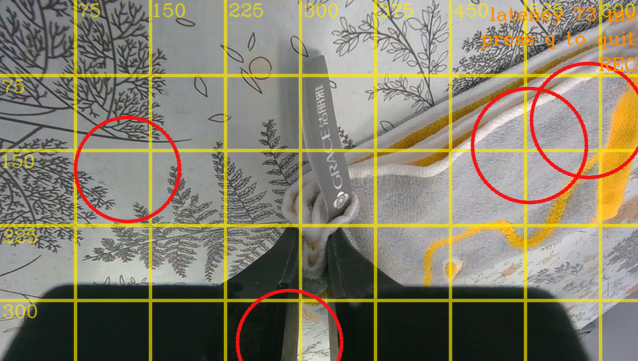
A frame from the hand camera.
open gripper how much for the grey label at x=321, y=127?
1.4 centimeters.
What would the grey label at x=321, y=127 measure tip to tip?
5.8 centimeters.
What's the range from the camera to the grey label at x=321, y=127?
11.8 centimeters.
